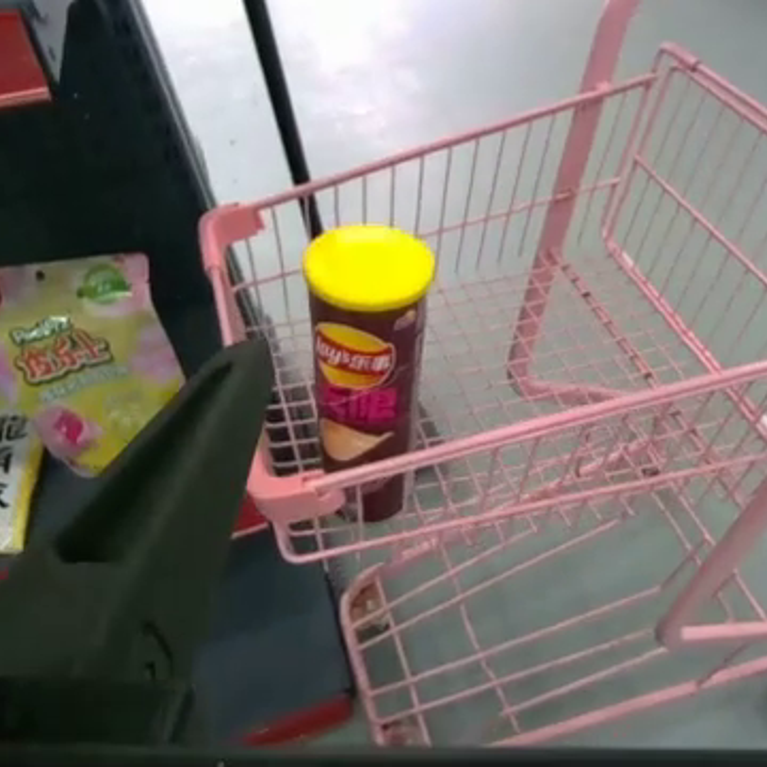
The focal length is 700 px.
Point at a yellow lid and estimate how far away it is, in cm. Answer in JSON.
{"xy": [369, 263], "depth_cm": 36.5}
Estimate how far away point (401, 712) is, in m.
0.932
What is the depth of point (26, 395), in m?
0.592
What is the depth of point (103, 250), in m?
0.740
